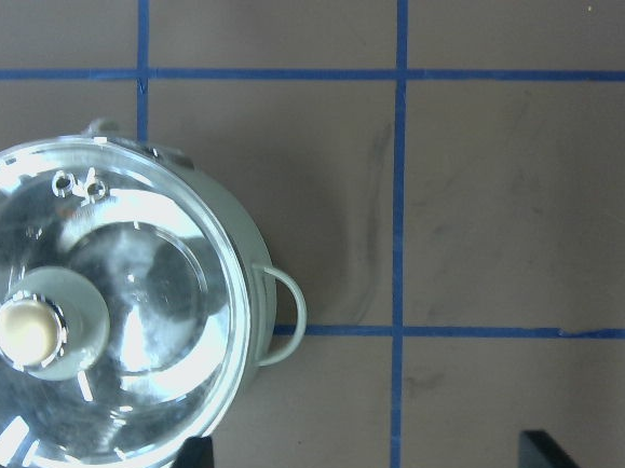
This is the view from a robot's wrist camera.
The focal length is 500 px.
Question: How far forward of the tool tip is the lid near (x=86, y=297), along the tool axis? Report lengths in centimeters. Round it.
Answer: 15 cm.

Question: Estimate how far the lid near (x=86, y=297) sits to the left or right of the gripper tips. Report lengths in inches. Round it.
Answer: Left by 6 in.

